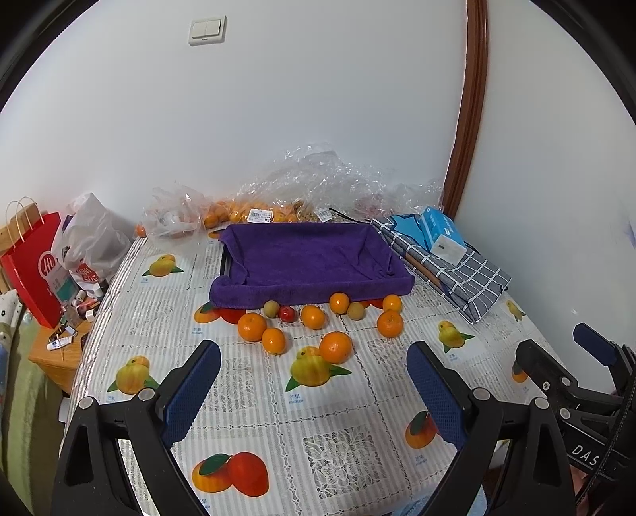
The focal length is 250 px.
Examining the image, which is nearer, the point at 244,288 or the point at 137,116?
the point at 244,288

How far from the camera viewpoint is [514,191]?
49.7 cm

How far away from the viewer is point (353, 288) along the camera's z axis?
39.0 centimetres

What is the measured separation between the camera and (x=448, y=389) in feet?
0.237

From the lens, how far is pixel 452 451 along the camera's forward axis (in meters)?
0.206

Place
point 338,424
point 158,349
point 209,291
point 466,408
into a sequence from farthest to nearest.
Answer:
point 209,291 → point 158,349 → point 338,424 → point 466,408

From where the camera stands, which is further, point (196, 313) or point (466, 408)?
point (196, 313)

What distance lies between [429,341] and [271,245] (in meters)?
0.357

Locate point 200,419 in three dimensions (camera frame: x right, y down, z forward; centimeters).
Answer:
(-12.8, 16.4, 22.0)

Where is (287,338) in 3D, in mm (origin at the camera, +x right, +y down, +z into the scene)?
(-37, 89, 332)

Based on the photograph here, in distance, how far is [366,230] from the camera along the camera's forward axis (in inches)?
21.49

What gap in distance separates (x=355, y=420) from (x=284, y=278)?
0.859 ft

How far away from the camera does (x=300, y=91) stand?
1.594ft

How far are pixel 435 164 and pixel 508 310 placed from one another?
528mm

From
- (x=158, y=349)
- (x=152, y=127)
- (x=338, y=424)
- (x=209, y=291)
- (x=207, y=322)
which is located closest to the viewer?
(x=338, y=424)

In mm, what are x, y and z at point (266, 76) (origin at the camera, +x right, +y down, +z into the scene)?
(-116, -486, 441)

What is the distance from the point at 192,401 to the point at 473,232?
87.1 centimetres

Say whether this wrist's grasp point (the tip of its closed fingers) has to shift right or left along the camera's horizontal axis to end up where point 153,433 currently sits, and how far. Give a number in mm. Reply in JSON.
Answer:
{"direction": "left", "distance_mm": 46}

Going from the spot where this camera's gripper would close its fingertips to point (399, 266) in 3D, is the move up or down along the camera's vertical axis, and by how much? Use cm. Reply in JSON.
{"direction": "up", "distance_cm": 5.3}

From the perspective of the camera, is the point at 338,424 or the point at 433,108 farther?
the point at 433,108

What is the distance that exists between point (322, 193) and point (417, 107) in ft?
1.351

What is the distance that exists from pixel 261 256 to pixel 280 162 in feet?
0.929

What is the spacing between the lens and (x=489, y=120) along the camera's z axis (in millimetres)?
506

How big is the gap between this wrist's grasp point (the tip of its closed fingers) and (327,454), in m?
0.177

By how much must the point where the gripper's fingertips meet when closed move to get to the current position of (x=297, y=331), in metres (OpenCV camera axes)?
(-0.024, 0.046, 0.213)

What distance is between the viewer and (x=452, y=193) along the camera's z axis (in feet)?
2.383

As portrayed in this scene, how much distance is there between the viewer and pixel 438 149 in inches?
25.82
